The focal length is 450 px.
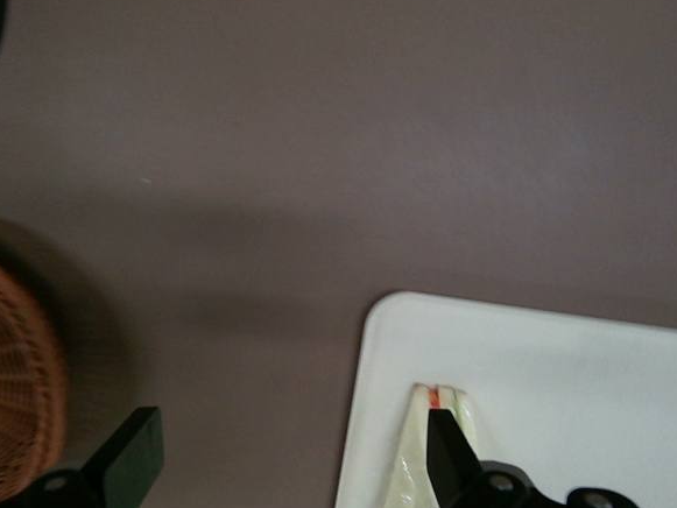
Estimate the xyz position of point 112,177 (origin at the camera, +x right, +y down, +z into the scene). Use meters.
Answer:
(-0.182, -0.061, 0.361)

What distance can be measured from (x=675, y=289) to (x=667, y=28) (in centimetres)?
20.0

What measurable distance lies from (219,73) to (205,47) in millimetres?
22

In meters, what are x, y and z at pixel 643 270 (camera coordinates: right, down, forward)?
(0.249, 0.014, 0.370)

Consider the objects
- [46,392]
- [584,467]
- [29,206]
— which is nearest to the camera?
[46,392]

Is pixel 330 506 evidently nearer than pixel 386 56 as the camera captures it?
No

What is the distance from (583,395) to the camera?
38.5 centimetres

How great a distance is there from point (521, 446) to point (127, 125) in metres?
0.427

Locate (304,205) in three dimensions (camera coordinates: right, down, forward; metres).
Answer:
(-0.027, -0.039, 0.364)

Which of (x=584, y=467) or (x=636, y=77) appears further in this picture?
(x=584, y=467)

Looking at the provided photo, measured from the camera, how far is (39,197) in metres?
0.364

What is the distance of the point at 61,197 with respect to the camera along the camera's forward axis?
364mm

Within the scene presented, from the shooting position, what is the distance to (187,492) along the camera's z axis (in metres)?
0.408

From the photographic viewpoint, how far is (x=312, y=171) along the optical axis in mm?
359

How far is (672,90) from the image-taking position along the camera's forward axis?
1.141 feet

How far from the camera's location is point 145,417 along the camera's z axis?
13.4 centimetres

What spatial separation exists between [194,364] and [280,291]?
0.330 feet

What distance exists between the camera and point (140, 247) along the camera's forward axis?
1.214ft

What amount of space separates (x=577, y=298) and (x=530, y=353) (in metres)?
0.059

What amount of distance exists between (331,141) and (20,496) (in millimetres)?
302

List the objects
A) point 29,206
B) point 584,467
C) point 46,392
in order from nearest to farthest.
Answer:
point 46,392 < point 29,206 < point 584,467

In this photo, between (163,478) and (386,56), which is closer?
(386,56)

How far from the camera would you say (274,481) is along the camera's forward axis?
0.405 meters
